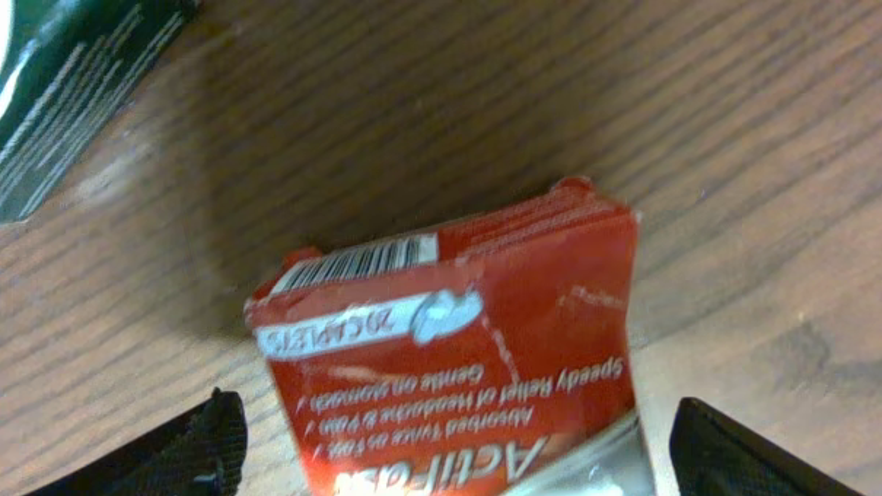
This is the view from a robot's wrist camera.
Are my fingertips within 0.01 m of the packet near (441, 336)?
no
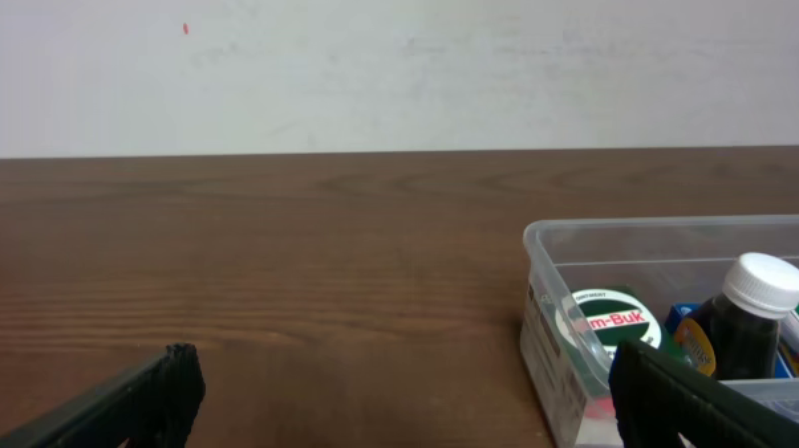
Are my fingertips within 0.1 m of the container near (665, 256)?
no
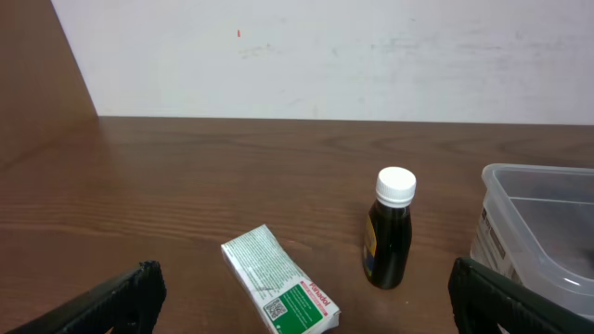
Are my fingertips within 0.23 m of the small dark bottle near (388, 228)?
yes
